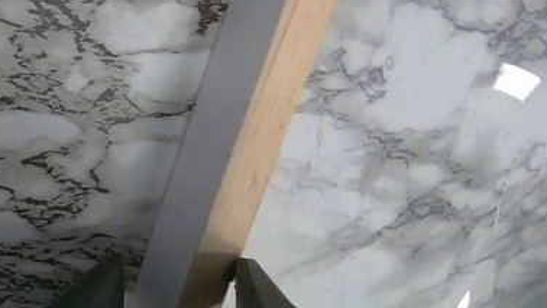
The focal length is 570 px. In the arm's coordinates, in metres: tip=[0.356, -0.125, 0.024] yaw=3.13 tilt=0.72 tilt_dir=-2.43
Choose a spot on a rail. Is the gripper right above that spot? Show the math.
Rail: at (293, 33)
Where the gripper would land: (177, 270)
Offset right in the image ≈ 0.026 m
Offset up in the image ≈ 0.059 m
Image right, in the arm's axes = (cos(yaw), sin(yaw)) = (cos(3.13), sin(3.13)) = (-1.000, 0.012)
Image up, in the arm's axes = (-sin(yaw), cos(yaw)) = (-0.012, -1.000)
Move = offset right × image right + offset up × image up = 0.026 × (-1.000, 0.012) + 0.059 × (-0.012, -1.000) = (-0.027, -0.059) m
New position = tip + move = (0.356, -0.125) + (-0.027, -0.059) = (0.329, -0.184) m
Length of the move = √((-0.027)² + (-0.059)²) = 0.065 m
Lined up (within 0.02 m)? 0.065 ≥ 0.02, so no
